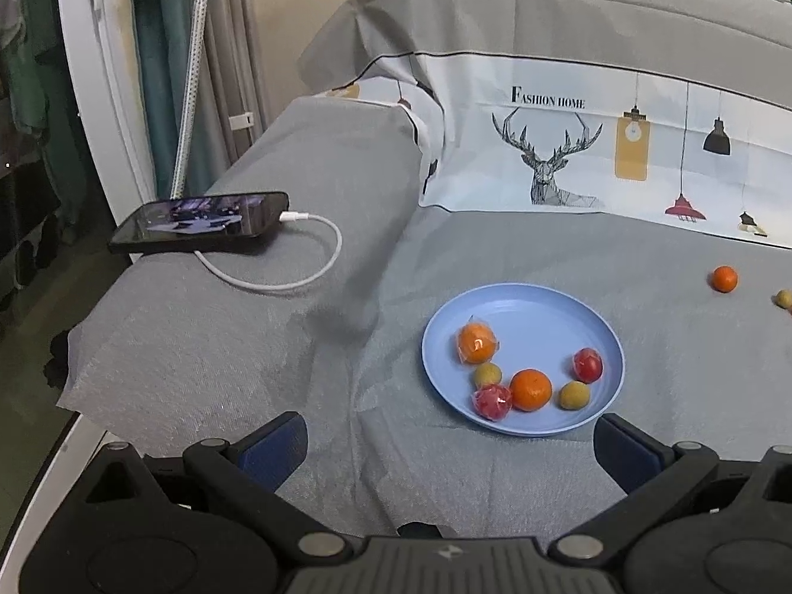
foreground pick, the wrapped orange near <478, 342> vs the phone near <200, 220> = phone
the blue plate near <546, 303> depth estimate (inches) = 19
true distance the blue plate near <546, 303> to the phone near <200, 220> (inches) = 14
